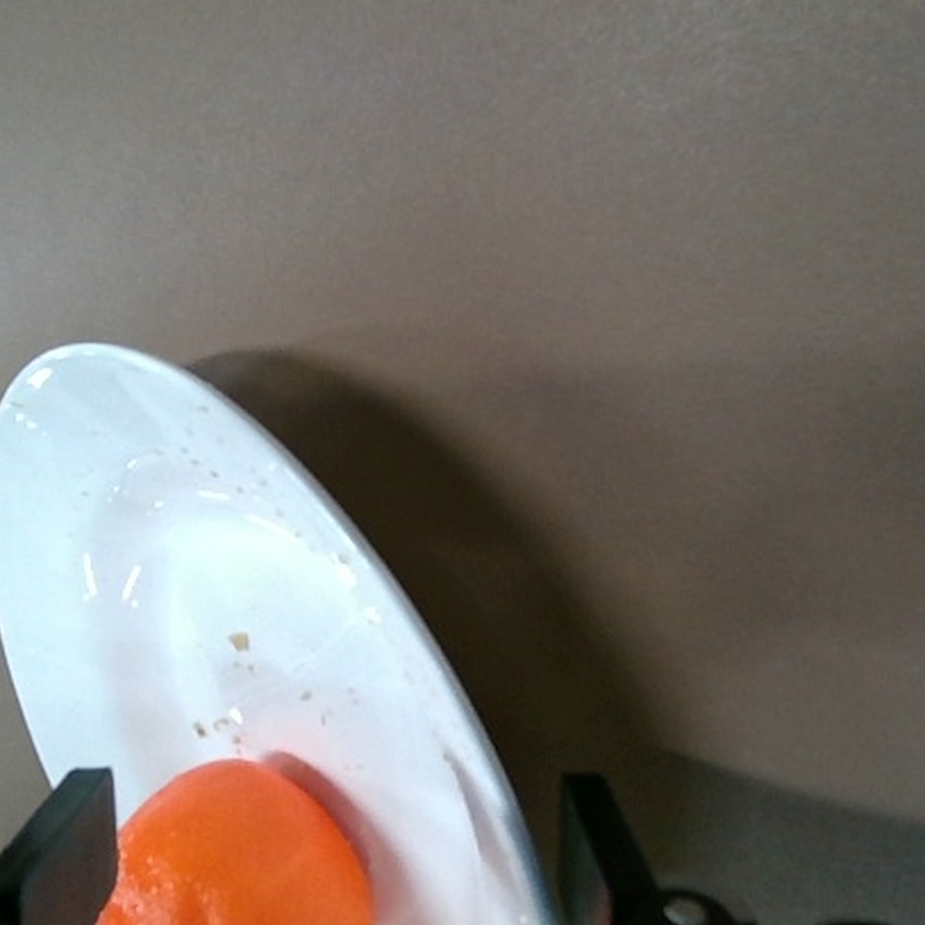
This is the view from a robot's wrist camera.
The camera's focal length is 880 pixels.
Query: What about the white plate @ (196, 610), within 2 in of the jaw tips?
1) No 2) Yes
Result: 1
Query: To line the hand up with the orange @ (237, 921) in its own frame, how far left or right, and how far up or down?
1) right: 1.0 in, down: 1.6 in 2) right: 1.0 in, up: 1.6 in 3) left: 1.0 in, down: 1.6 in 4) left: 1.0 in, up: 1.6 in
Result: 3
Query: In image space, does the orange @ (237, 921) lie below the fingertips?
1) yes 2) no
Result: 1
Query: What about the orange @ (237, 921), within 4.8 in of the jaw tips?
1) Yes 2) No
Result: 1
